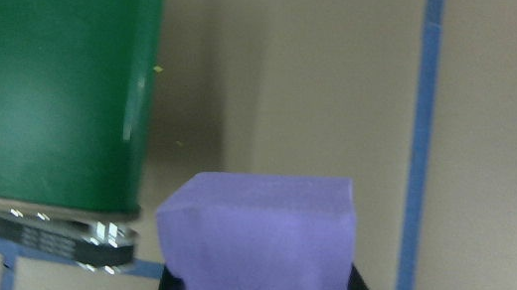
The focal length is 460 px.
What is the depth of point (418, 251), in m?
0.257
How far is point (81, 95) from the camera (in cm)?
20.2
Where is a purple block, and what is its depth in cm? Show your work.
Position in the image: (258, 245)
Edge pixels: (166, 264), (351, 264)
Apparent size = 351 - 166 = 185 px
Actual size: about 5.4 cm
Depth = focal length * actual size / apparent size = 460 * 5.4 / 185 = 13.4 cm
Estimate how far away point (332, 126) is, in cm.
26.3
